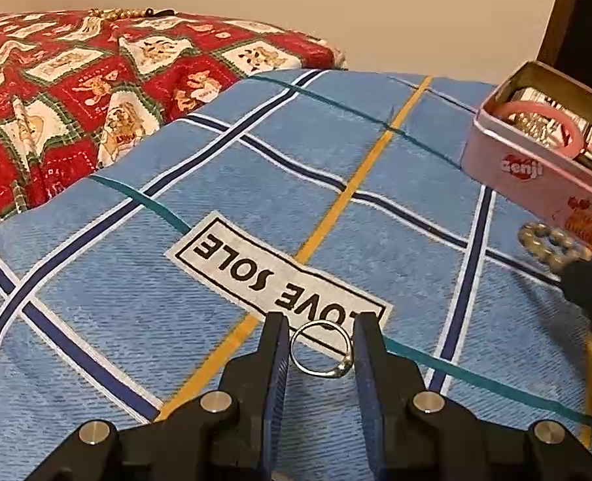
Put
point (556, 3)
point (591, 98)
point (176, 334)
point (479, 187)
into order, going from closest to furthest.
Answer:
point (176, 334)
point (479, 187)
point (591, 98)
point (556, 3)

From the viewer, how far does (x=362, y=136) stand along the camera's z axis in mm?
261

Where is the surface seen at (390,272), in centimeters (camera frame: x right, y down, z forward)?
(4.6, 1.6, 19.1)

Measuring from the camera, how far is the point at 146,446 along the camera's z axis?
74 mm

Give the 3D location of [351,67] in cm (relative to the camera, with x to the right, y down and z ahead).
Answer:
(19.4, -61.5, 133.2)

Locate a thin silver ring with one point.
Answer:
[343, 362]

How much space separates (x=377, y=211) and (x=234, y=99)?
132 mm

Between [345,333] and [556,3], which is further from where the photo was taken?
[556,3]

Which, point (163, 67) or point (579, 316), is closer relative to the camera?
point (579, 316)

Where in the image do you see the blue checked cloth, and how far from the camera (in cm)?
(196, 293), 16.5 cm

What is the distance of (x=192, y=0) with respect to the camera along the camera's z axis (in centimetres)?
133.5

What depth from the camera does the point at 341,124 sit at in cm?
26.7

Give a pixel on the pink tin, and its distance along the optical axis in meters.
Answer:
(575, 209), 0.210 meters

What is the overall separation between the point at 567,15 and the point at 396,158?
47.58 inches

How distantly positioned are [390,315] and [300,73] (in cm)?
21.4

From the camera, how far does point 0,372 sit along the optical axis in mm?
122

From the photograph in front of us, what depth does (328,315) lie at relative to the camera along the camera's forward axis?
0.561 feet

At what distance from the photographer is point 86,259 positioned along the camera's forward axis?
15.8 centimetres

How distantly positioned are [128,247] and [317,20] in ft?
4.376

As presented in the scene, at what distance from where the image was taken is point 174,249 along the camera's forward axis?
176mm
